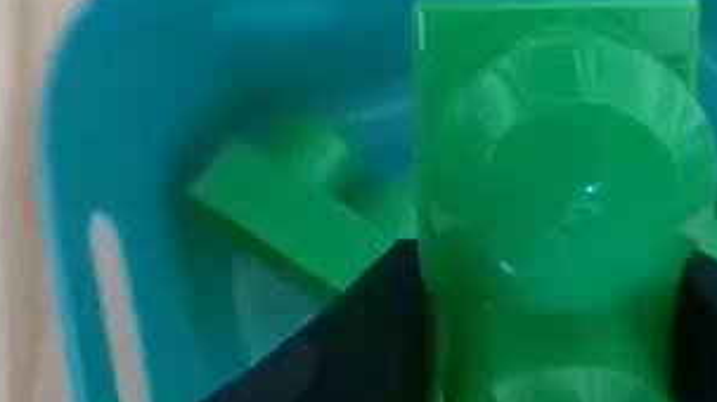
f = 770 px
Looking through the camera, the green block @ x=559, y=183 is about 75 mm away.
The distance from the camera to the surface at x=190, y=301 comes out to 214 mm.
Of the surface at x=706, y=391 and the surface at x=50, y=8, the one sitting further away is the surface at x=50, y=8.
